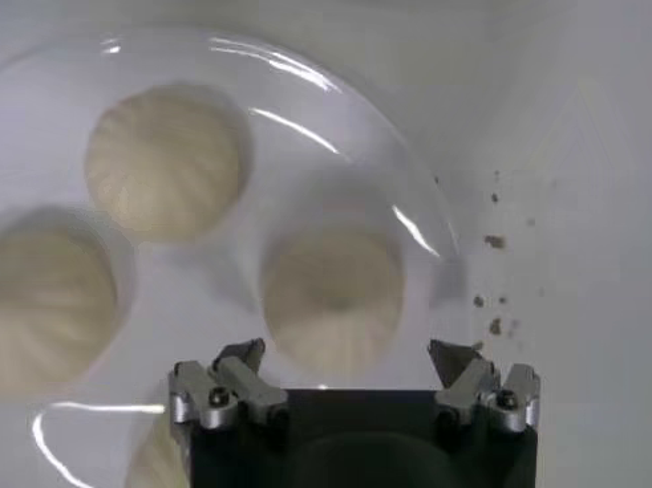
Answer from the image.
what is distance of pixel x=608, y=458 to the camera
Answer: 28.6 centimetres.
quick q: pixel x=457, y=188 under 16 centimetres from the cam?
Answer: Nope.
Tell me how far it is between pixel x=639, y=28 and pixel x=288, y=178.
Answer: 28.9 centimetres.
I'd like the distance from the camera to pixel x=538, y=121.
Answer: 29.8 centimetres.
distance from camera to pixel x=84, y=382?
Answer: 23.3 centimetres.
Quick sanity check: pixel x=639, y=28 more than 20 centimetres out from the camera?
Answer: Yep.
